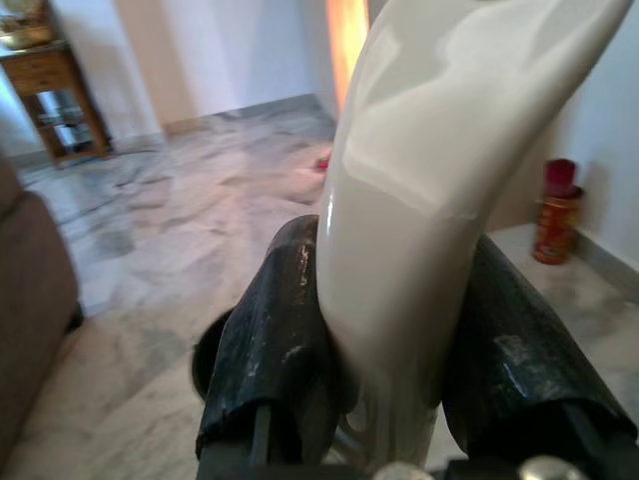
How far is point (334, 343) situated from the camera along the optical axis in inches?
2.44

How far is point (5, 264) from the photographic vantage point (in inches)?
35.12

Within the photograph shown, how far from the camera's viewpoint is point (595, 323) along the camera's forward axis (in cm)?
97.1

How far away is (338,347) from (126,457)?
104.3 cm

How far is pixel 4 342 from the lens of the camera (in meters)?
0.858

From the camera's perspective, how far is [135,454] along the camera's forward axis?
0.885 m

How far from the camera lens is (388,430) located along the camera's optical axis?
0.068m

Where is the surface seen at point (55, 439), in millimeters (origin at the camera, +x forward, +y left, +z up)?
(931, 617, -478)

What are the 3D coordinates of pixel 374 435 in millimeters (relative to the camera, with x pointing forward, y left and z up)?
(69, -9, -35)

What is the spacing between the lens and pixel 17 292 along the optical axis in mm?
912

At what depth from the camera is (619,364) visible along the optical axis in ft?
2.900

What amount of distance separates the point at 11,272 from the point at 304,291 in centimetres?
109.3

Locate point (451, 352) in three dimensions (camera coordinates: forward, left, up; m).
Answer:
(0.065, -0.021, -0.019)

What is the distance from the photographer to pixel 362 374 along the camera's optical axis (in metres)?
0.062

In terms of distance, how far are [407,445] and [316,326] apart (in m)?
0.031

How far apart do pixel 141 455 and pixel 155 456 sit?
0.109ft
